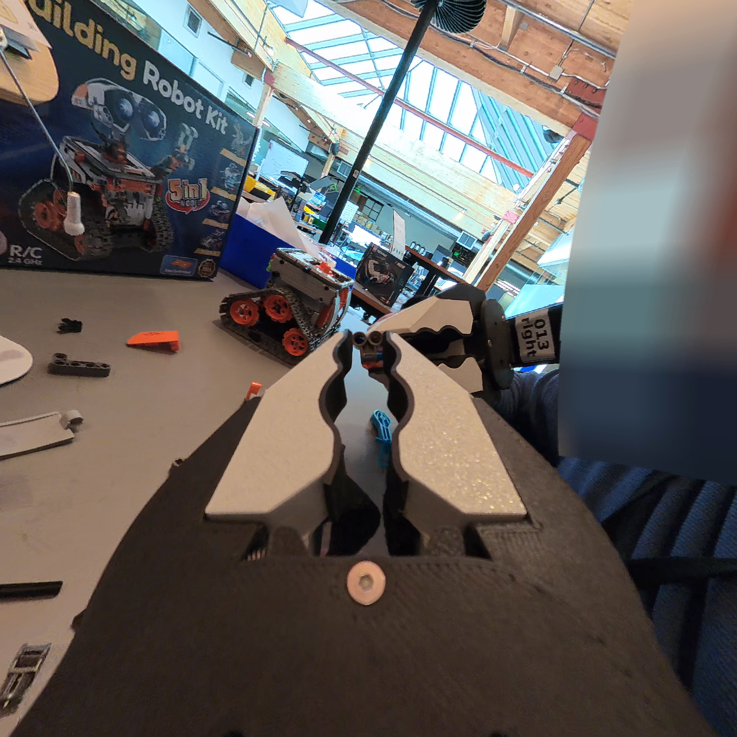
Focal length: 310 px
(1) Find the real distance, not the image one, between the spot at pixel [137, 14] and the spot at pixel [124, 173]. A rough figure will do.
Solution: 714 cm
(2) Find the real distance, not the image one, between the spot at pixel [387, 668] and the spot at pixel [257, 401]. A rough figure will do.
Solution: 7 cm
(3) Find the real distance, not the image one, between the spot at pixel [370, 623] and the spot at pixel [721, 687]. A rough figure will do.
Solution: 24 cm
